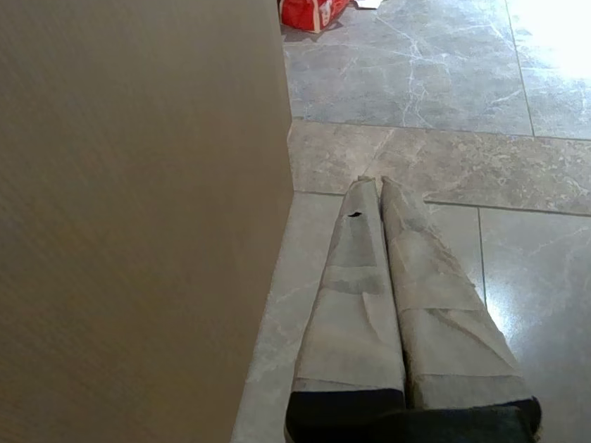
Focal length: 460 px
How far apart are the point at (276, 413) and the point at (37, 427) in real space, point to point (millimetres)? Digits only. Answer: 476
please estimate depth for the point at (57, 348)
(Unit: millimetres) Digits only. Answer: 314
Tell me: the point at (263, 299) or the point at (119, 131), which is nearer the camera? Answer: point at (119, 131)
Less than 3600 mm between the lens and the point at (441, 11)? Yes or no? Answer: yes
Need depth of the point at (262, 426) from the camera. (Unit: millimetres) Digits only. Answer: 719
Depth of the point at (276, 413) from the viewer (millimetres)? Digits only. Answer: 727
